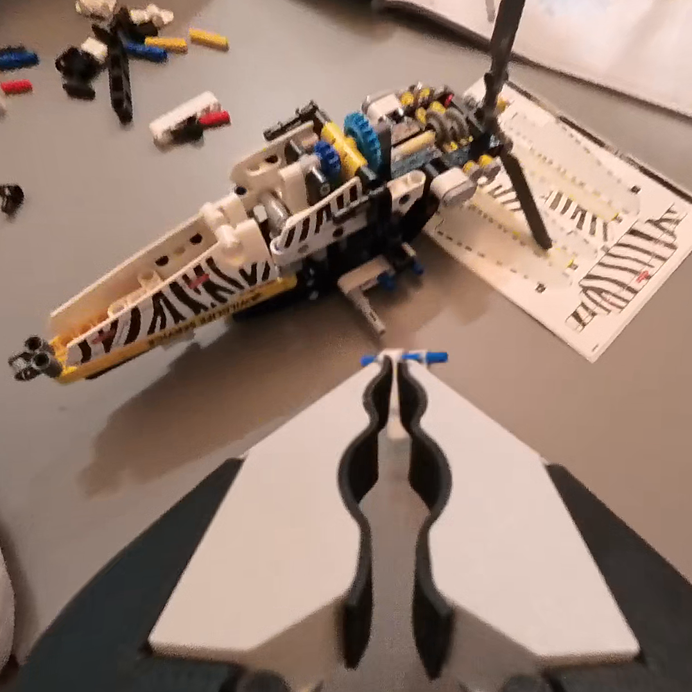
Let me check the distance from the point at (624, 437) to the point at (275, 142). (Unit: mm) 186 mm
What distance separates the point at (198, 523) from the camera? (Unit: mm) 81 mm
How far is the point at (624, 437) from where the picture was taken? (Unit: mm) 207 mm
